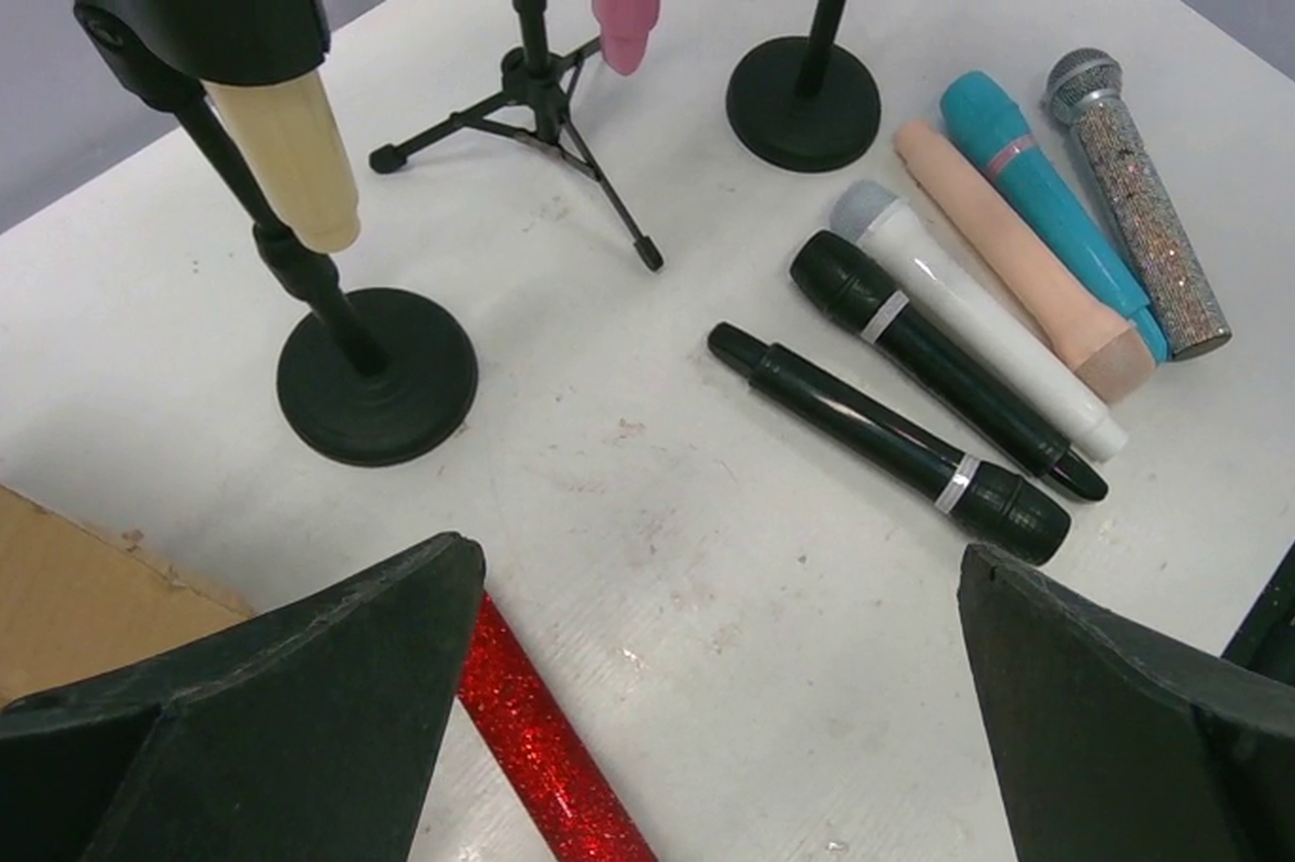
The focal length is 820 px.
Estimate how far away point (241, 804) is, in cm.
8.0
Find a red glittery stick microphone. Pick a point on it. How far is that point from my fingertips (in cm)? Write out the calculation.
Where the fingertips would meet: at (716, 557), depth ~ 14.9 cm
Red glittery stick microphone: at (605, 859), depth ~ 37.8 cm
Ahead = object depth - fingertip depth = 37.8 - 14.9 = 22.9 cm
Right of the fingertips ~ -5.9 cm
Down from the fingertips ~ 16.7 cm
Distance = sqrt(ahead**2 + right**2 + down**2) = sqrt(22.9**2 + (-5.9)**2 + 16.7**2) = 29.0 cm
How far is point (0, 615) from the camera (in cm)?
28.4
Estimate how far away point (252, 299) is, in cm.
48.7
